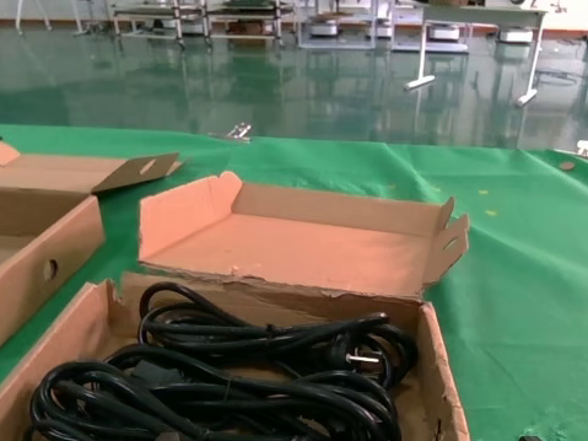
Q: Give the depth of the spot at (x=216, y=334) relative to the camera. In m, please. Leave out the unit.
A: 0.328
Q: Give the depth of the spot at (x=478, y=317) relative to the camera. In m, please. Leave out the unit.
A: 0.360
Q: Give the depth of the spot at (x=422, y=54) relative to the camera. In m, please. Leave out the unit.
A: 3.497
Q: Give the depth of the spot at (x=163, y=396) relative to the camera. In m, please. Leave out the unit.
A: 0.284
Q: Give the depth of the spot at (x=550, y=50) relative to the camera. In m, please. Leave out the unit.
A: 4.186
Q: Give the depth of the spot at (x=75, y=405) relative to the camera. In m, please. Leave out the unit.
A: 0.278
